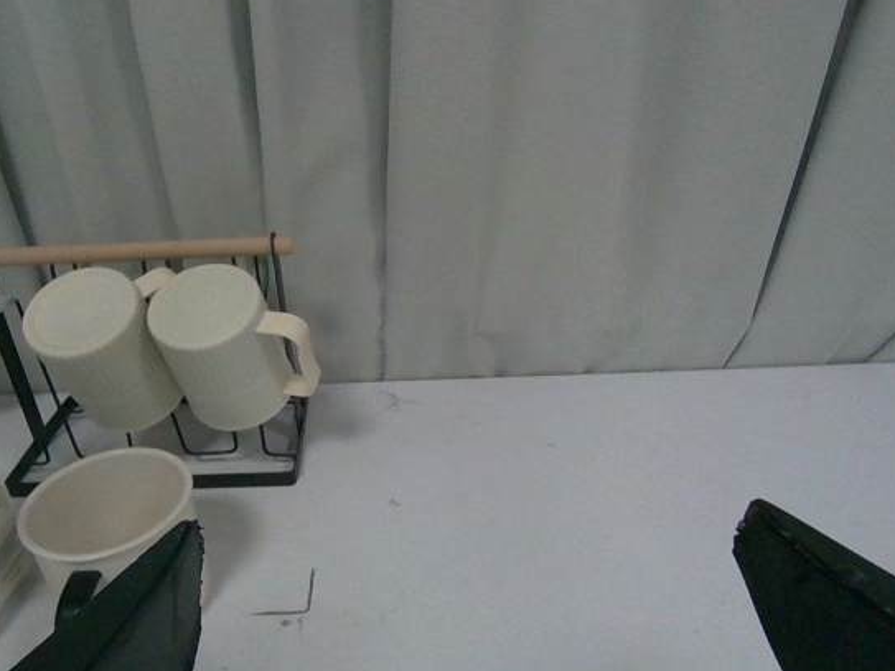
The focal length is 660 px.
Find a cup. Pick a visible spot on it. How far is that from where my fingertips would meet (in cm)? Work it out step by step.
Where the fingertips would meet: at (441, 524), depth: about 10.0 cm
Cup: at (101, 511), depth: about 41.8 cm
Forward = object depth - fingertip depth = 41.8 - 10.0 = 31.8 cm
Right of the fingertips: about -19.2 cm
Down from the fingertips: about 6.4 cm
Distance = sqrt(forward^2 + right^2 + down^2) = sqrt(31.8^2 + (-19.2)^2 + 6.4^2) = 37.7 cm
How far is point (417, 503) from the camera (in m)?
0.489
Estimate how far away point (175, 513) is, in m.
0.355
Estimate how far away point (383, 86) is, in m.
0.473
